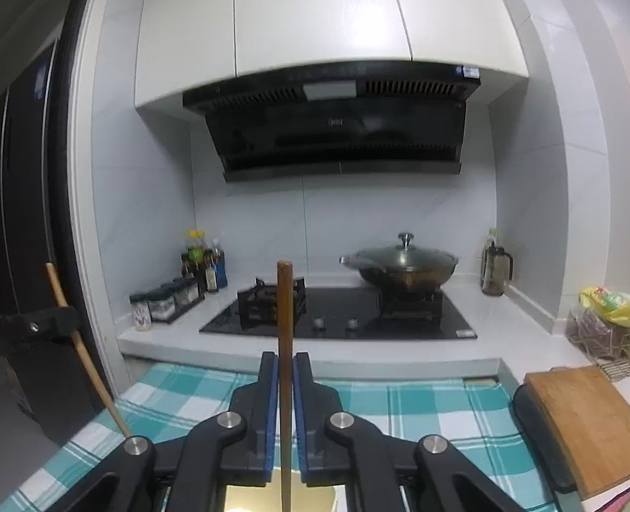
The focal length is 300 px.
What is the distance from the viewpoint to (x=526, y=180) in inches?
30.88

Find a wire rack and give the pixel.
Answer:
(611,328)

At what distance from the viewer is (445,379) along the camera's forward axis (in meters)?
0.59

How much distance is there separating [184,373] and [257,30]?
98.2 centimetres

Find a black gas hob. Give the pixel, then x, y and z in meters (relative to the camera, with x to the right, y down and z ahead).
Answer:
(337,316), at (0.066, 0.176, 0.868)

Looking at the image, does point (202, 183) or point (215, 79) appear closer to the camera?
point (215, 79)

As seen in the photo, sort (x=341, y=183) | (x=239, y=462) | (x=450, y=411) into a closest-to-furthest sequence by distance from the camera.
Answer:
(x=239, y=462) < (x=450, y=411) < (x=341, y=183)

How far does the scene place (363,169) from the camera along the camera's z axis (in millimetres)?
1054

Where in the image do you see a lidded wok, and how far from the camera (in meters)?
[401,264], 0.766 meters

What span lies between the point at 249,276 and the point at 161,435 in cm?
85.8

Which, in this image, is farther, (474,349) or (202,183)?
(202,183)

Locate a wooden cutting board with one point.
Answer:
(592, 421)

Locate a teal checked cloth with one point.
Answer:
(411, 406)

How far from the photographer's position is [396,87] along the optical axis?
2.553 ft

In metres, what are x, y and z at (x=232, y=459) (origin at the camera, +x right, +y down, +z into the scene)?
(-0.020, 0.052, 0.062)

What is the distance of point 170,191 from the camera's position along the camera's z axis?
3.432 feet

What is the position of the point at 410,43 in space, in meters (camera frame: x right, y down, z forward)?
(0.281, -0.593, 0.657)

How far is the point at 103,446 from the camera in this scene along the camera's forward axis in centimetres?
37.5

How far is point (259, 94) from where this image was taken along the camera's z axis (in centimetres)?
80.1

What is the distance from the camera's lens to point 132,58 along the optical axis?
737 millimetres

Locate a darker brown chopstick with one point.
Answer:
(285, 313)

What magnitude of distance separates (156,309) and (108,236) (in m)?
0.27

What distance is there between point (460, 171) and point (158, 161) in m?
1.14
